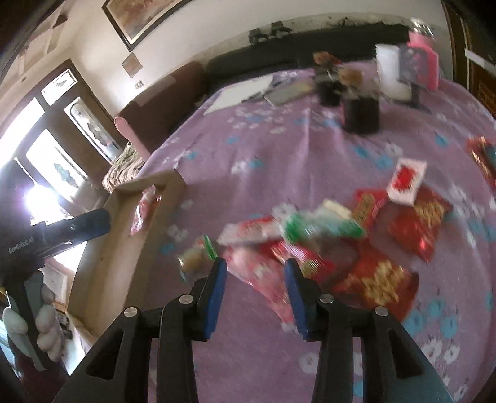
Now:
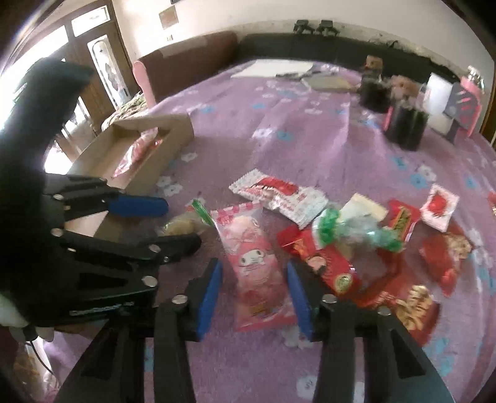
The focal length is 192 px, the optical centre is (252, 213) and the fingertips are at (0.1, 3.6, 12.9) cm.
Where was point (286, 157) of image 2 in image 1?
[261, 183]
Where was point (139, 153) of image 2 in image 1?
[146, 211]
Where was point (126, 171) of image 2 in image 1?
[140, 229]
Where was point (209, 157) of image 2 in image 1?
[202, 201]
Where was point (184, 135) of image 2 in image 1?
[178, 187]
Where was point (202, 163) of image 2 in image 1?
[197, 207]
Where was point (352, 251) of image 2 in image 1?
[321, 246]
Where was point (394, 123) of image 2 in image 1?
[348, 116]
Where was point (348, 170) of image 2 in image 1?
[313, 179]
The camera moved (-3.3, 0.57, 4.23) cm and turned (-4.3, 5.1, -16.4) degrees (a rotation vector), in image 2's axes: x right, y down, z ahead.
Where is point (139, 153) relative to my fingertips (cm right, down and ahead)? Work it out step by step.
Same point in image 1: (146, 211)
Lens distortion: too large to triangulate
Depth ≈ 21.3 cm
Right of the camera ≈ -15.0 cm
Down from the camera ≈ -7.9 cm
Offset = (right, down, depth) - fingertips = (-15.0, -7.9, 21.3) - (0.1, 3.6, 12.9) = (-15.1, -11.5, 8.4) cm
Is that point where the fingertips would close? no
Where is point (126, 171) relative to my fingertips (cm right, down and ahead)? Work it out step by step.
Same point in image 1: (140, 229)
Lens distortion: too large to triangulate
Depth ≈ 19.8 cm
Right of the camera ≈ -15.8 cm
Down from the camera ≈ -5.2 cm
Offset = (right, down, depth) - fingertips = (-15.8, -5.2, 19.8) - (0.1, 3.6, 12.9) = (-15.9, -8.8, 6.9) cm
Is that point where the fingertips would close? no
